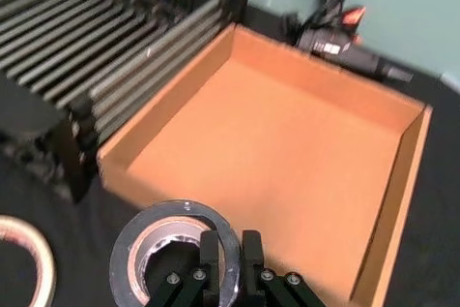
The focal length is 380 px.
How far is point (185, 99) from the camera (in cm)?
34.9
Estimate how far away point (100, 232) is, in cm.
26.6
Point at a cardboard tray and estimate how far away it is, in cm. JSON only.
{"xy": [282, 139], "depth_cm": 33.9}
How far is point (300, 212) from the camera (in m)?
0.29
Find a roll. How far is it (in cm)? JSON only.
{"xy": [158, 239], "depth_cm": 18.5}
